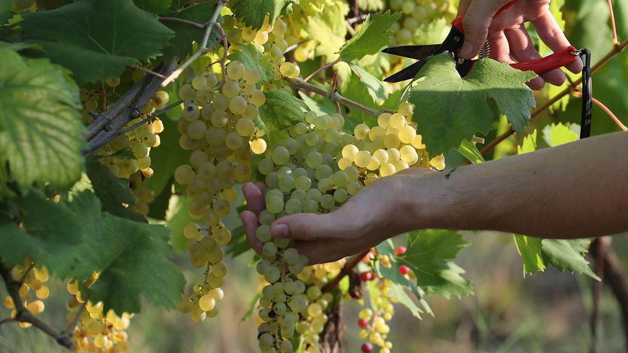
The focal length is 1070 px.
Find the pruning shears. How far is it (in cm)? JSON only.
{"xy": [484, 52], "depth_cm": 117.4}
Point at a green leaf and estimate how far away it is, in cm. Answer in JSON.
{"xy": [97, 33], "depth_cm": 89.5}
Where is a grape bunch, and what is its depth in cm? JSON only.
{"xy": [320, 188], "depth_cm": 96.0}
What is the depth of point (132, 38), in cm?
89.0
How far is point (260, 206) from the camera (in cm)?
95.9
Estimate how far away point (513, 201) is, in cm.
92.5
